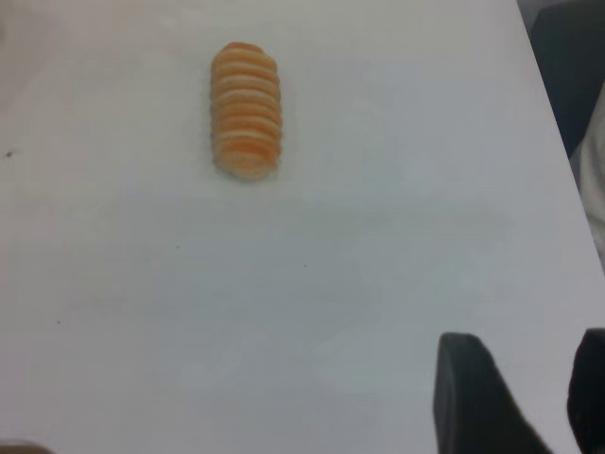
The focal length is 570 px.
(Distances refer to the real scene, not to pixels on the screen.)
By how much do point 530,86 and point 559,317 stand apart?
253 millimetres

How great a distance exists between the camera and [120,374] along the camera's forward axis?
16.38 inches

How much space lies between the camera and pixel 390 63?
0.594m

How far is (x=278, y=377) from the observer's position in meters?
0.422

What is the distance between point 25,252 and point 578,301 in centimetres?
44.5

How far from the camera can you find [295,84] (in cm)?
57.1

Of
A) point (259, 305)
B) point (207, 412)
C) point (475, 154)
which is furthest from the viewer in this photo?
point (475, 154)

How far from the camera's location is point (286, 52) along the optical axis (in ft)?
1.946

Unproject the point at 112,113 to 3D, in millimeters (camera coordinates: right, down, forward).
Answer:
(-171, -109, 537)

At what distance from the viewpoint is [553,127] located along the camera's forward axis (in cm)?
56.5

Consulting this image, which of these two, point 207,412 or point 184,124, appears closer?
point 207,412

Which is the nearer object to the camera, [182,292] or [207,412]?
[207,412]

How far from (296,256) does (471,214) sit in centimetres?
16.1

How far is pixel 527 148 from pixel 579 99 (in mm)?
173

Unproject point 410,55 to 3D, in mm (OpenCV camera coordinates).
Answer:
(118, -184, 602)

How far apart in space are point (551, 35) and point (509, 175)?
28.1 cm

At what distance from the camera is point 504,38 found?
0.624 metres

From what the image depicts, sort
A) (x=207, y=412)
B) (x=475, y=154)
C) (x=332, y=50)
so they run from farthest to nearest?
1. (x=332, y=50)
2. (x=475, y=154)
3. (x=207, y=412)

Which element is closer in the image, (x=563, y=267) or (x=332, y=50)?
(x=563, y=267)

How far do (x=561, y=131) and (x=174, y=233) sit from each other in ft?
1.454

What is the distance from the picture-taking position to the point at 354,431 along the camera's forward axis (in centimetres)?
40.7

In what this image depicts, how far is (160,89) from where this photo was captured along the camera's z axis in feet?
1.826

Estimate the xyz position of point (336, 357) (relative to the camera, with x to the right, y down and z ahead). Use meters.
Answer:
(0.029, 0.095, 0.433)
